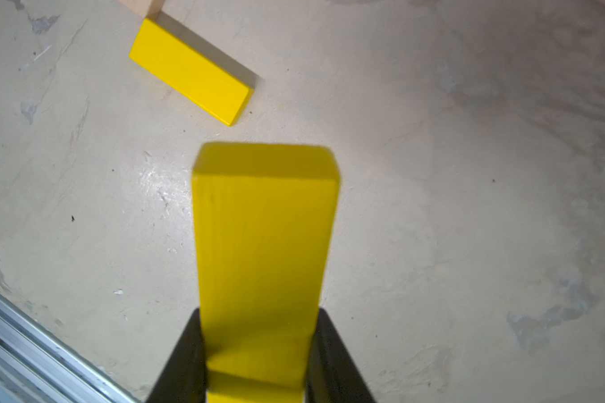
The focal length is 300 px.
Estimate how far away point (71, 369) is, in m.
0.297
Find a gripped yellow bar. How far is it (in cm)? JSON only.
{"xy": [264, 189], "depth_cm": 6.2}
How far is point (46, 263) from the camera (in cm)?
28.3
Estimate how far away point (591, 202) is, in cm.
19.0
